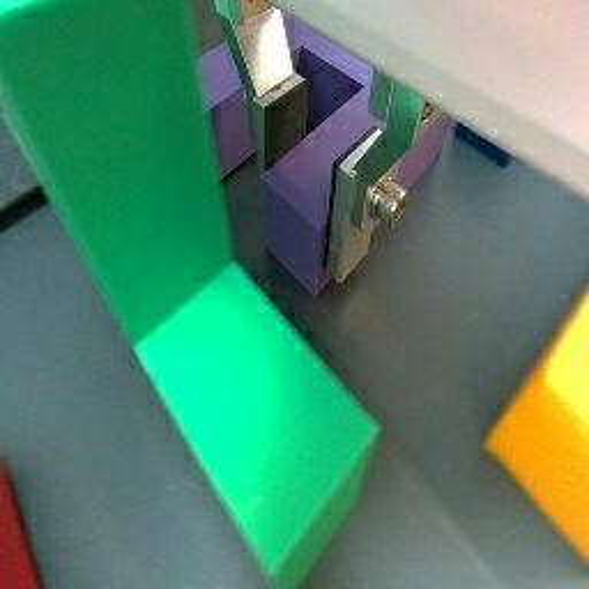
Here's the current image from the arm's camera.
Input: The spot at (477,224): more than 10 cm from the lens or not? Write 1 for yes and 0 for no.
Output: 1
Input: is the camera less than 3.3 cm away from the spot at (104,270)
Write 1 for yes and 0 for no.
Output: 0
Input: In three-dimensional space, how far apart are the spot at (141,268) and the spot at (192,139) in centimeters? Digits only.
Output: 2.3
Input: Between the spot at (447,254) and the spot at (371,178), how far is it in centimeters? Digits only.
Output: 5.7
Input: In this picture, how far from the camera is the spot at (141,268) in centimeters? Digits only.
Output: 7.7
